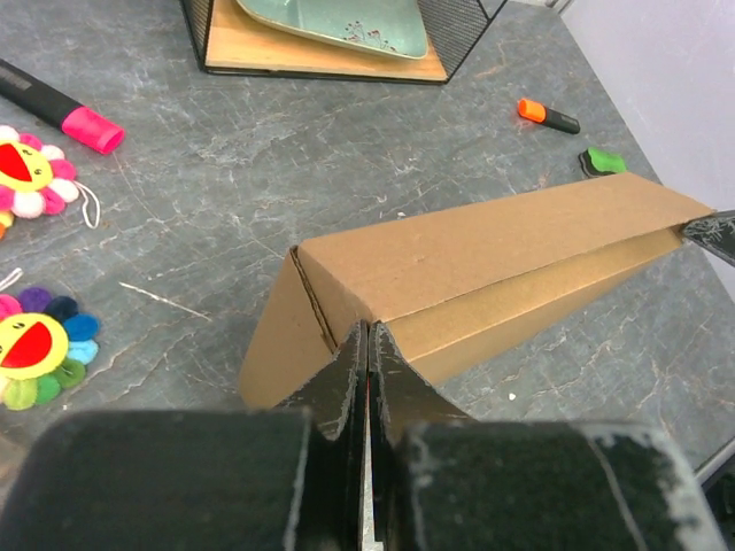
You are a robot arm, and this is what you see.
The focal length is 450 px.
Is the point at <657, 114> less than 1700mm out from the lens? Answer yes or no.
Yes
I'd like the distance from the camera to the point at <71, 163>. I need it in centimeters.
33.3cm
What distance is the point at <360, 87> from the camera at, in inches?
19.5in
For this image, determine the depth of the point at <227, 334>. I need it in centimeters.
33.2cm
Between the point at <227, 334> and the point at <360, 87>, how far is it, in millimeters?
314mm
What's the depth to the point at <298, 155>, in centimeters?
42.4cm
